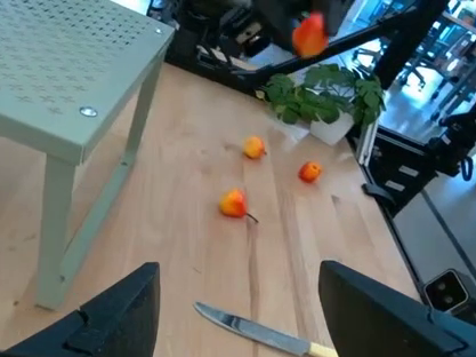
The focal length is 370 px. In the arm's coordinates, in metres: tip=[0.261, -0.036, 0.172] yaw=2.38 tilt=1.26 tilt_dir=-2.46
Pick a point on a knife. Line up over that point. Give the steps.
Knife: at (293, 344)
Spot straight below the gripper: below the picture
Gap right in the picture ~ 0.140 m
Gap up in the picture ~ 0.102 m
Picture right, in the arm's axes = (cos(yaw), sin(yaw)) = (cos(2.38), sin(2.38)) = (-0.724, 0.690)
Picture up, in the arm's axes = (-sin(yaw), cos(yaw)) = (-0.690, -0.724)
Move = gap right * picture right + gap up * picture up = 0.140 * (-0.724, 0.690) + 0.102 * (-0.690, -0.724) = (-0.172, 0.023) m
New position = tip + move = (0.261, -0.036) + (-0.172, 0.023) = (0.089, -0.013) m
Length of the move = sqrt((-0.172)**2 + 0.023**2) = 0.174 m
Already lined up (within 0.02 m)? 0.174 >= 0.02, so no
